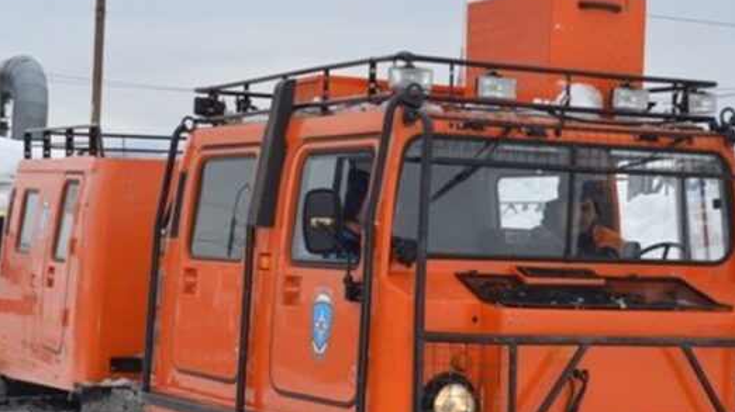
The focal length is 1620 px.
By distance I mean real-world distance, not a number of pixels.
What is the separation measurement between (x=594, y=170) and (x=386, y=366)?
1683 mm

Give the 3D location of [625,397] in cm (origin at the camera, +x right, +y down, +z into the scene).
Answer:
(128, 95, 804)

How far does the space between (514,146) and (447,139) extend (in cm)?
43

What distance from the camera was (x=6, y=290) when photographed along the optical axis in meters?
14.0

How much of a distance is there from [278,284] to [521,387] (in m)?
1.77

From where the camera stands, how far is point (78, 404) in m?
12.5

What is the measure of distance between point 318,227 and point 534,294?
1.16 metres

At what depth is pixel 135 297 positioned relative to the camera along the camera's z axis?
1203cm

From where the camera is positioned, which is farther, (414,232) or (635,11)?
(635,11)

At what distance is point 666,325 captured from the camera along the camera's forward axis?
8134 mm

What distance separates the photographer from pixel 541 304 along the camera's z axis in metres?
7.87

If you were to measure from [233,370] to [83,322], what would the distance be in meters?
2.85

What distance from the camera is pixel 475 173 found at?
8341 mm

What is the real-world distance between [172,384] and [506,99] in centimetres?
307

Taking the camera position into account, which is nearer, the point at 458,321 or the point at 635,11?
the point at 458,321

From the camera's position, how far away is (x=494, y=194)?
844cm

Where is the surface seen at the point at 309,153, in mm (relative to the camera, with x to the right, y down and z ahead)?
(-323, -288, 8948)

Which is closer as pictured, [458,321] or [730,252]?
[458,321]

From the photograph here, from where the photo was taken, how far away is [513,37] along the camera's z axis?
33.7 ft

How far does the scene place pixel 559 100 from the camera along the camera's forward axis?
30.4 feet

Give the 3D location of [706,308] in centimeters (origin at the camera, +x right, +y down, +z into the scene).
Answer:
(175, 53, 838)
